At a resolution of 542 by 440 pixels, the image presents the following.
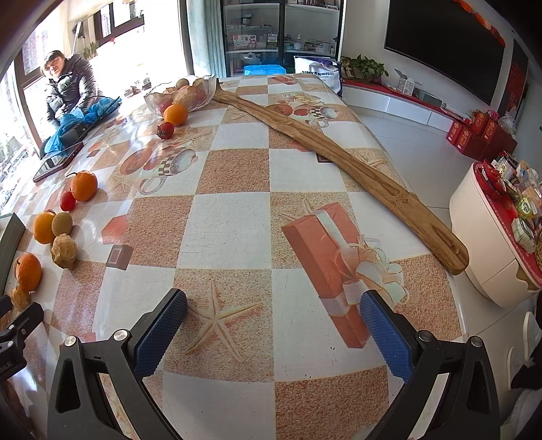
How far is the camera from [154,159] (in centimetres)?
19.4

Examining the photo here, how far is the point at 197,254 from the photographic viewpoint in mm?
129

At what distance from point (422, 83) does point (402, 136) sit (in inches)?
35.92

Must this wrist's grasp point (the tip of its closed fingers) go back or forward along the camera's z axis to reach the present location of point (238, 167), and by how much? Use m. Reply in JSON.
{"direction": "forward", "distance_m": 0.052}

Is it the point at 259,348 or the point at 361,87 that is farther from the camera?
the point at 361,87

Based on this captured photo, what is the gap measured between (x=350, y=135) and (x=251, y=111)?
13.1cm

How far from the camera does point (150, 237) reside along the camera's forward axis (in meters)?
0.136

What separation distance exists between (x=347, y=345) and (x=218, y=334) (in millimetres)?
70

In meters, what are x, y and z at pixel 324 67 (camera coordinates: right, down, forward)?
(0.363, -1.164, 1.118)

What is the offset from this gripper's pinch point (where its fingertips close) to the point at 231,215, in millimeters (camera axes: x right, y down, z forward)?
(-31, -48, 18)

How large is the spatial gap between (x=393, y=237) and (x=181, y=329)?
152 millimetres

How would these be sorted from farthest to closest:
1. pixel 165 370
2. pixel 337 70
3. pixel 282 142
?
pixel 337 70
pixel 282 142
pixel 165 370

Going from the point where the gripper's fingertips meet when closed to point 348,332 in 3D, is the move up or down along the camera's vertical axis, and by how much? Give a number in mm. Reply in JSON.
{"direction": "down", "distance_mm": 19}

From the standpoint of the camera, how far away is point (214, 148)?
0.202m

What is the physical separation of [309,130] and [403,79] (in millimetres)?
2132

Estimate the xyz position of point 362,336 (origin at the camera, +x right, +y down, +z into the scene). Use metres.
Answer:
(0.050, 0.059, 0.098)

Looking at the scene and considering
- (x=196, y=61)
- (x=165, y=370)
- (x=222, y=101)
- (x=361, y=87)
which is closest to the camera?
(x=165, y=370)

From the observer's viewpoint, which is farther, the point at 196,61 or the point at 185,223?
the point at 196,61

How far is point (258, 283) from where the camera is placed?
118 mm

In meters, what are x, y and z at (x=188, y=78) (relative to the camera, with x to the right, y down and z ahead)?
(-0.151, -0.272, 0.274)

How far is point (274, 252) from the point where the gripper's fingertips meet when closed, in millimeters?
23

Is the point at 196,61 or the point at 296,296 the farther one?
the point at 196,61

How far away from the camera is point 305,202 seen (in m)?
0.155

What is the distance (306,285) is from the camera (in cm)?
11.8

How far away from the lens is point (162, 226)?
0.142 meters

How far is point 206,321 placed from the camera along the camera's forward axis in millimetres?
104

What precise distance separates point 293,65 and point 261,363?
1.797 metres
